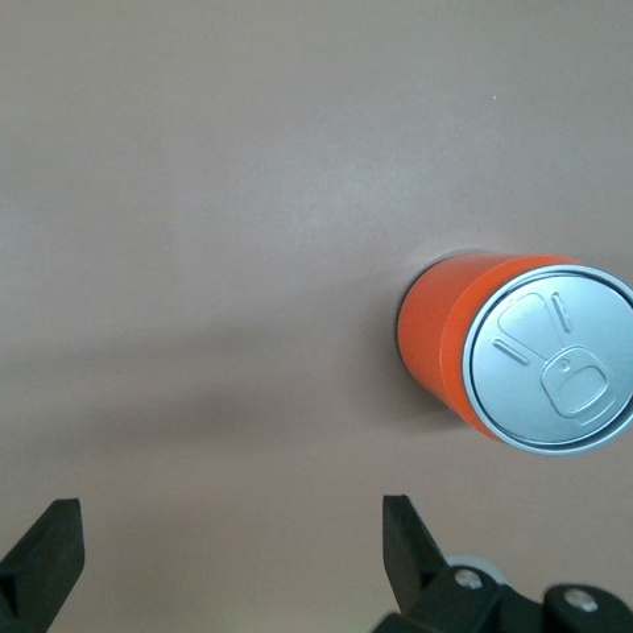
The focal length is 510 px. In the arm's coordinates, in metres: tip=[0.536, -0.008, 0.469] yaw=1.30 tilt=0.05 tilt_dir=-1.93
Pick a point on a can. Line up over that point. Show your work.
Can: pixel (537, 346)
Spot straight below the gripper: (272, 324)
Offset right in the picture ≈ 0.229 m
Offset up in the picture ≈ 0.004 m
Picture right, in the arm's axes = (cos(yaw), sin(yaw)) = (cos(1.30), sin(1.30)) = (0.267, 0.964)
Picture up, in the arm's axes = (-sin(yaw), cos(yaw)) = (-0.964, 0.267)
Move = offset right × picture right + offset up × picture up = 0.229 × (0.267, 0.964) + 0.004 × (-0.964, 0.267) = (0.057, 0.222) m
New position = tip + move = (0.536, -0.008) + (0.057, 0.222) = (0.593, 0.214) m
Length of the move = √(0.057² + 0.222²) = 0.229 m
Lined up to begin with (within 0.02 m)? 0.229 ≥ 0.02, so no
